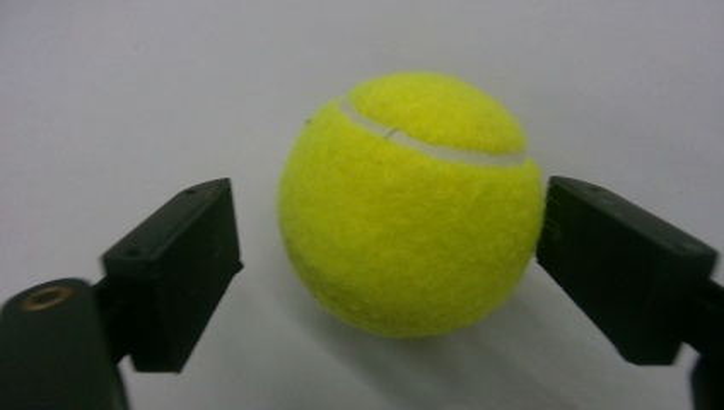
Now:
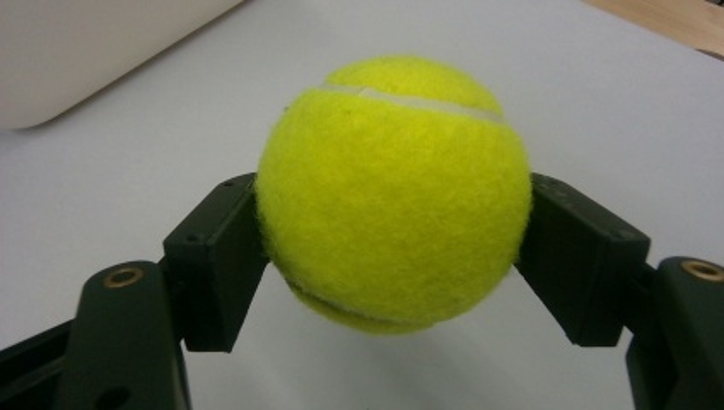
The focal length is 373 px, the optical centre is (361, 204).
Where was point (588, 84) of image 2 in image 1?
out of view
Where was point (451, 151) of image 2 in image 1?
moved
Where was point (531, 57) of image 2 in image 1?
out of view
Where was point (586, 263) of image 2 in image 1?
on the gripper
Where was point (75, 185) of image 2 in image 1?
out of view
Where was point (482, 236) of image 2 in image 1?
moved
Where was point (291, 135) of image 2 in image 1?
moved
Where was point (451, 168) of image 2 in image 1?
moved
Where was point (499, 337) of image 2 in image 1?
hidden
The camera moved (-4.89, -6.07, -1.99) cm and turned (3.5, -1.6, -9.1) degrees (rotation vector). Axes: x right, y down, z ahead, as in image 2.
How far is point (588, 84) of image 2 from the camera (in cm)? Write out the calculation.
Match in image 1: out of view, so can't triangulate
Depth by eye ≈ 24.1 cm
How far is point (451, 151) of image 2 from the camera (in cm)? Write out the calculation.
Match in image 1: it moved, so can't triangulate
Depth by eye ≈ 7.2 cm
